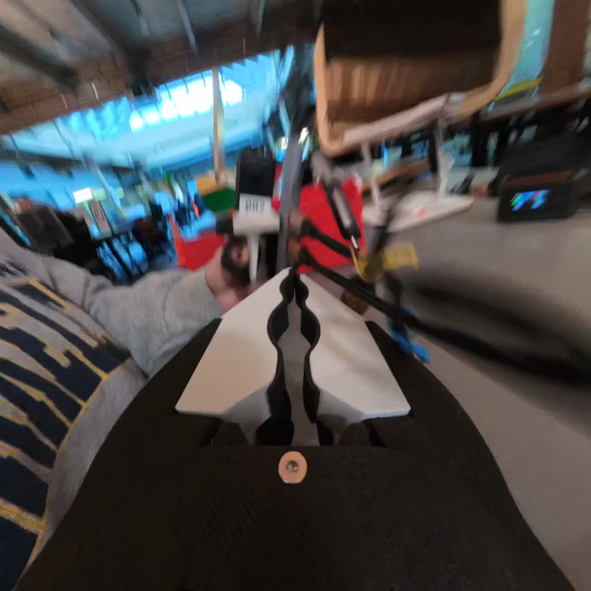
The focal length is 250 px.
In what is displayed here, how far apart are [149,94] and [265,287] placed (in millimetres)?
6237

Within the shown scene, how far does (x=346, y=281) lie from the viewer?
0.383 ft

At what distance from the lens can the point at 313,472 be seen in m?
0.050

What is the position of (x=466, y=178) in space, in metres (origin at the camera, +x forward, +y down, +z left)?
(0.526, -0.248, -0.363)

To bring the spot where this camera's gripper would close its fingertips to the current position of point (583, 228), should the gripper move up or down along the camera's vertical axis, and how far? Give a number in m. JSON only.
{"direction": "up", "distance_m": 0.063}

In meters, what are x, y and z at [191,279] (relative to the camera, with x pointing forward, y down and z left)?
(0.312, -0.020, 0.131)

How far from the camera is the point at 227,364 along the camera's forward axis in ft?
0.255

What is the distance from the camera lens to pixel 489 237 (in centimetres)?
32.9

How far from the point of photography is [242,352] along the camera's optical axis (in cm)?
8.2

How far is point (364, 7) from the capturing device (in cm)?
43.6

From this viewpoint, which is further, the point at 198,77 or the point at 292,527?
the point at 198,77

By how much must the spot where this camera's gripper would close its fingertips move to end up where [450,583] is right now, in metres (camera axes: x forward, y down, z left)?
(-0.116, 0.057, -0.024)

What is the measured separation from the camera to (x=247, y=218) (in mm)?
193

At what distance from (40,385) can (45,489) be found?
0.243ft

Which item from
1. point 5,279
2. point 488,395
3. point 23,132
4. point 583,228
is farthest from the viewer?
point 23,132

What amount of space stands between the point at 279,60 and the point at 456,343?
664.1cm

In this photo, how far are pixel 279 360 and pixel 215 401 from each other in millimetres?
22

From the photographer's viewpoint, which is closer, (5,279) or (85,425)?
(85,425)

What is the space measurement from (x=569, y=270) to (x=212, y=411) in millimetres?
332

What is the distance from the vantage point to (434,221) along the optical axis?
1.413 feet

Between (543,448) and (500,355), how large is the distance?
0.094m

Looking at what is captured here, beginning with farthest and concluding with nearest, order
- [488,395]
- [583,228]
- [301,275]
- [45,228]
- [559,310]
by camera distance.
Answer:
[45,228], [583,228], [559,310], [488,395], [301,275]

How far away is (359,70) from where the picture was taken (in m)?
0.467

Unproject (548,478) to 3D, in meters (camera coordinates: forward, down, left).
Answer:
(0.117, 0.087, -0.120)

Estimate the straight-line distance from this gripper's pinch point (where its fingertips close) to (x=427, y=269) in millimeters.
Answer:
222

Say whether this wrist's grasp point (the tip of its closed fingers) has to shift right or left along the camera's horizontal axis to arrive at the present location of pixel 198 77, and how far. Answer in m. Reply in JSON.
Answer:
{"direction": "left", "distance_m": 1.799}

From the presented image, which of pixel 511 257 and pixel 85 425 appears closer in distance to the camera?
pixel 85 425
